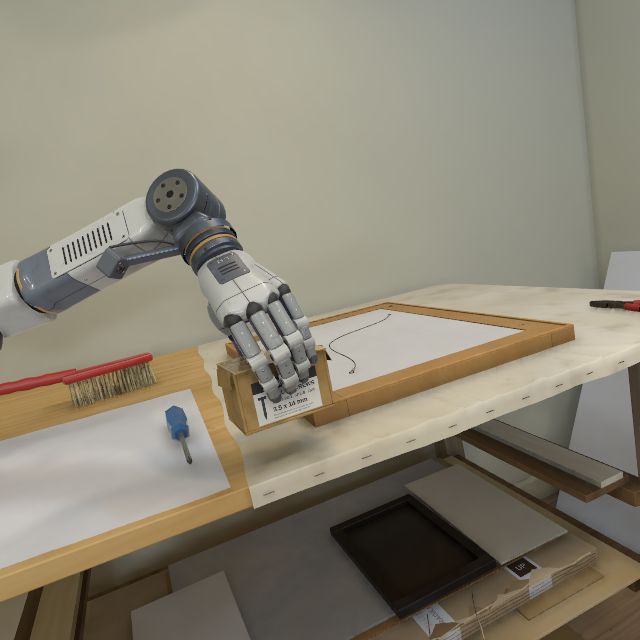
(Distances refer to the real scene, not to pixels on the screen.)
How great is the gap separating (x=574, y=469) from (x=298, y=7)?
132.7 centimetres

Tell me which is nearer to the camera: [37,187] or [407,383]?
[407,383]

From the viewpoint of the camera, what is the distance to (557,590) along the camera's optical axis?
0.889 m

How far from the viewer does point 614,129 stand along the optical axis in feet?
5.431

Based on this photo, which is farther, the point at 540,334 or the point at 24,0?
the point at 24,0

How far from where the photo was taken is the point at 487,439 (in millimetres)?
1105

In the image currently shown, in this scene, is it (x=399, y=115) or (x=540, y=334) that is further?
(x=399, y=115)

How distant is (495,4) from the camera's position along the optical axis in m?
1.561

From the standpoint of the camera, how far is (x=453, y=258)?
1.594m

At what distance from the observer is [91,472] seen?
577 mm

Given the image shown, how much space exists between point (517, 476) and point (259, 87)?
5.183 feet

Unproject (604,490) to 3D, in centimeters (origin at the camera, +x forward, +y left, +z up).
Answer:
(85.4, -50.3, -30.1)

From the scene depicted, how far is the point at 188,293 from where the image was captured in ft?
4.240

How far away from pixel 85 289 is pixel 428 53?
4.422 ft

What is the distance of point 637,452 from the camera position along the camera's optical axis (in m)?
0.858

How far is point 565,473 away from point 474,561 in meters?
0.241

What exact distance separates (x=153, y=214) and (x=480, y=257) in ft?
4.343

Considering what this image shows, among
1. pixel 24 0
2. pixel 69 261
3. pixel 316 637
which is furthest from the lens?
pixel 24 0

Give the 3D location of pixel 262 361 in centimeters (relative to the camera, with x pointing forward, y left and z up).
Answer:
(45.2, 5.4, -3.9)

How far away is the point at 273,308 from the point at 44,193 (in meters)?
0.961

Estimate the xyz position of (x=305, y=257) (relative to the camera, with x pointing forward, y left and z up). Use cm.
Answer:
(140.4, 4.2, 18.2)

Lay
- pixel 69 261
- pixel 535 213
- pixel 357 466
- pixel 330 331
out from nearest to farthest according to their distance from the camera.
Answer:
1. pixel 357 466
2. pixel 69 261
3. pixel 330 331
4. pixel 535 213

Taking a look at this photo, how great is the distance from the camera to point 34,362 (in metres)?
1.174
